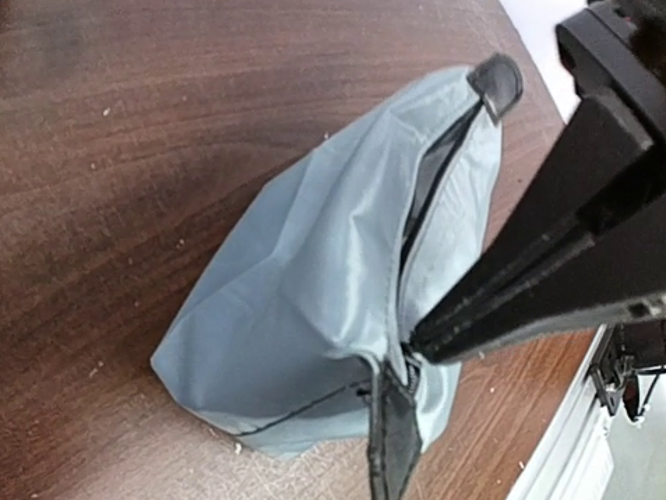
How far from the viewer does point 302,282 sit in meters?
0.114

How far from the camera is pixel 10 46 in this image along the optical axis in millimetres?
171

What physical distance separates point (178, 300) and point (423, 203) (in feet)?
0.367

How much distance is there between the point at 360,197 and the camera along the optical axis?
124 mm

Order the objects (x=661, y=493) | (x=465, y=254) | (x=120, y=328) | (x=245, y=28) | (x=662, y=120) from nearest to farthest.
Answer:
(x=662, y=120) → (x=465, y=254) → (x=120, y=328) → (x=245, y=28) → (x=661, y=493)

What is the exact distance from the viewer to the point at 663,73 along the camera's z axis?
8.1cm

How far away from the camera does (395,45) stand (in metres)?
0.359

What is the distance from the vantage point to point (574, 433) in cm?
36.5

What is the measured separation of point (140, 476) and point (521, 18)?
0.681 metres

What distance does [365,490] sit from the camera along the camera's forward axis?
0.721 ft

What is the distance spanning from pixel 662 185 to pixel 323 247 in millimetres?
82

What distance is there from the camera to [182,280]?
0.197m

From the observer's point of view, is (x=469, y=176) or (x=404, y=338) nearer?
(x=404, y=338)

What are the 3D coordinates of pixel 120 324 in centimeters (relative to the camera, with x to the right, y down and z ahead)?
(-8.6, 2.8, 17.5)

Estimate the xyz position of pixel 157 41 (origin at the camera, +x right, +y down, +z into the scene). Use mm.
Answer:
(-94, -110, 222)

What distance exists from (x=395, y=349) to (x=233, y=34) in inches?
8.80

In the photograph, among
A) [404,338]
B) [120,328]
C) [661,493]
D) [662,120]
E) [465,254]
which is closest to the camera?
[662,120]

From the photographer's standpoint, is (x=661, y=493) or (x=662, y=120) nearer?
(x=662, y=120)

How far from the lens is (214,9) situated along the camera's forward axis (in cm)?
25.2

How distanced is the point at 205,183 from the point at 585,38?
0.574ft

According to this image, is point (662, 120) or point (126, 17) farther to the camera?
point (126, 17)

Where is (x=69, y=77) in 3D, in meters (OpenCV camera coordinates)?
(-0.123, -0.081, 0.187)

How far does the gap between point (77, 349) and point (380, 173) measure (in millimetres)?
130
